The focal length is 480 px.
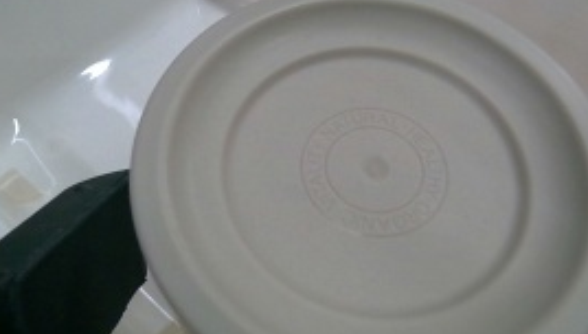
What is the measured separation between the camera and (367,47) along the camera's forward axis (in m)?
0.093

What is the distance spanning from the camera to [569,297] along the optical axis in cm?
6.5

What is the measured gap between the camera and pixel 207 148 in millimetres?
81

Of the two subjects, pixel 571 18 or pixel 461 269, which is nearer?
pixel 461 269

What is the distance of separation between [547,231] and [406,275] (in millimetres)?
24

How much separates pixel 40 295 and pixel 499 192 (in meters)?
0.070

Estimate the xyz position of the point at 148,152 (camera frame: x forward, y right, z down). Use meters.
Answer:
(0.076, -0.023, -0.002)

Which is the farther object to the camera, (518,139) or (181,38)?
(181,38)

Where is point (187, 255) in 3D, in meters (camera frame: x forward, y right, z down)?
(0.068, -0.015, 0.012)

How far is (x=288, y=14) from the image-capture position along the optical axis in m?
0.093

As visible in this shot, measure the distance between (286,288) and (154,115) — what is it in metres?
0.036

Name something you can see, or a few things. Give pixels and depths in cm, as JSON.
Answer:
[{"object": "white plastic bin", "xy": [18, 31], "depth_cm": 16.6}, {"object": "round off-white lid", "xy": [376, 196], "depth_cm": 7.9}]

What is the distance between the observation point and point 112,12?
192 millimetres

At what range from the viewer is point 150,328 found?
149 mm

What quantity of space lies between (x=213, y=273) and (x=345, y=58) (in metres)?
0.049

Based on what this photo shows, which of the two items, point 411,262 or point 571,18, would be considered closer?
point 411,262

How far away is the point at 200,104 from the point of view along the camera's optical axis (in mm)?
84

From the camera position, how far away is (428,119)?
8.6 cm
